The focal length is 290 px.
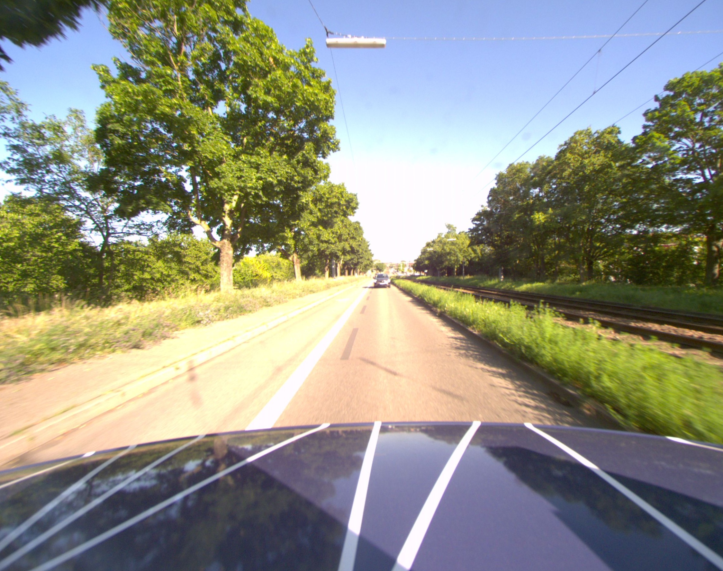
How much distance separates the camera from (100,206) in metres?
14.6

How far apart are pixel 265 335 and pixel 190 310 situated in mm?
2269

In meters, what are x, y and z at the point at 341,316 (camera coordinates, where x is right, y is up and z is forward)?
(-0.78, -1.21, 11.91)

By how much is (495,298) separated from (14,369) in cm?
1748

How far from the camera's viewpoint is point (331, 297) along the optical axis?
68.4 ft

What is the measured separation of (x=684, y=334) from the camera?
22.1ft

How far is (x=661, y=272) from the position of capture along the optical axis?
24829 mm

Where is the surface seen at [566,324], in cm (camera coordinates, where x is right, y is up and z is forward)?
(639, -119, 876)

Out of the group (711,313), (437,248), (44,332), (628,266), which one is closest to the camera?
(44,332)

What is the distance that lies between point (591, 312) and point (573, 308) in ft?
3.05

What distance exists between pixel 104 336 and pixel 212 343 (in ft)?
6.74

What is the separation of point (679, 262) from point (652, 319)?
22412mm

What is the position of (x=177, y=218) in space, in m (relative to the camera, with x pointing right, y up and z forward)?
(-7.17, 2.64, 11.86)

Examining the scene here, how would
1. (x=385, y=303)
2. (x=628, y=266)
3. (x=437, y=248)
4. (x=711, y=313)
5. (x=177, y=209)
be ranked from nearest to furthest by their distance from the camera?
(x=711, y=313)
(x=177, y=209)
(x=385, y=303)
(x=628, y=266)
(x=437, y=248)

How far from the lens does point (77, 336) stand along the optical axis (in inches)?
232

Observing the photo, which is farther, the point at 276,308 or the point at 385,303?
the point at 385,303

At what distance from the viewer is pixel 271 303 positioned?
547 inches

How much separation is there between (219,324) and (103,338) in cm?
362

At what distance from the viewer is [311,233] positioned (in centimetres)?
2303

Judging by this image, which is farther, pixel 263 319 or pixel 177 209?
pixel 177 209

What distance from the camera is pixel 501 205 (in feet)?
108

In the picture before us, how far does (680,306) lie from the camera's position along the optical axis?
9406 millimetres

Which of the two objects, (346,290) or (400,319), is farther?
(346,290)
